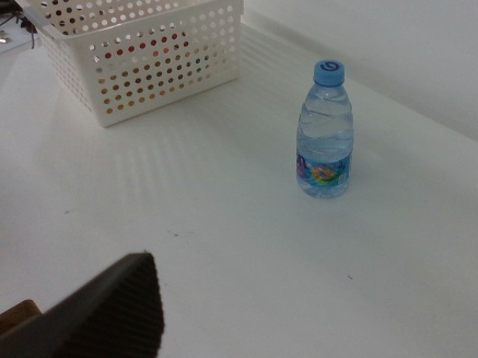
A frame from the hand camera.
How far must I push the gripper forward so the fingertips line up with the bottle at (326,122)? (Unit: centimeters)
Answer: 40.4
